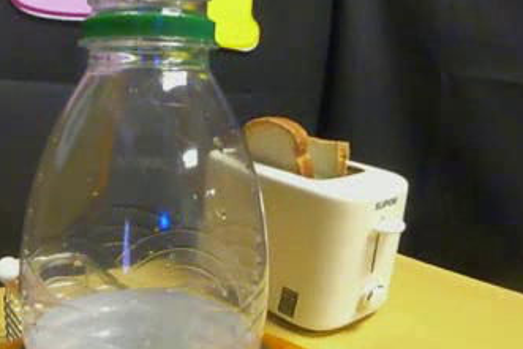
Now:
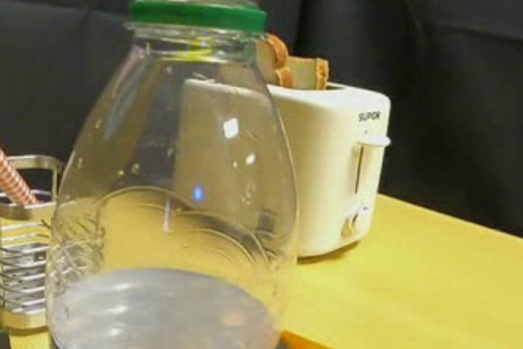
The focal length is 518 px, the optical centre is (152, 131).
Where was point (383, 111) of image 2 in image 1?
[400, 196]
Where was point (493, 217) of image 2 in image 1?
[513, 275]
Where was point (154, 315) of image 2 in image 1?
moved
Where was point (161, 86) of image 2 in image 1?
moved
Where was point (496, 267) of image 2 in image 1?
[506, 335]
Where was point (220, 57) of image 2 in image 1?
moved
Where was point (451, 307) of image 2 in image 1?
out of view
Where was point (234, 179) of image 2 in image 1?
moved
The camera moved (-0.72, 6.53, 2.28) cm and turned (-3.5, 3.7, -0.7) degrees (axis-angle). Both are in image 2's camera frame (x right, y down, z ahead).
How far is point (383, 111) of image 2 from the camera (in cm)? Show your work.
In image 1: (400, 196)
Lens distortion: too large to triangulate
Depth ~ 43.7 cm
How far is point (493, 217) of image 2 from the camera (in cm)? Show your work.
In image 1: (513, 275)
Lens distortion: too large to triangulate
Depth ~ 83.8 cm
